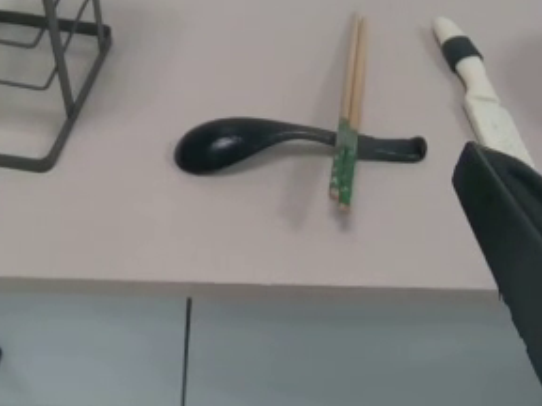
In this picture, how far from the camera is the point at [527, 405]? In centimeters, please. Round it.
Around 58 centimeters.
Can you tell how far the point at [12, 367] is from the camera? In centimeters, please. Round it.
Around 45 centimeters.
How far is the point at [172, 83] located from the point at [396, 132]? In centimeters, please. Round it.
Around 16 centimeters.
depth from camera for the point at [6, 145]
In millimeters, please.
Around 383 millimeters.
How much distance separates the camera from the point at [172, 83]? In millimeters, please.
Around 449 millimeters.
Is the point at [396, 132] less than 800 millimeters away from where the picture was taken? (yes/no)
Yes.
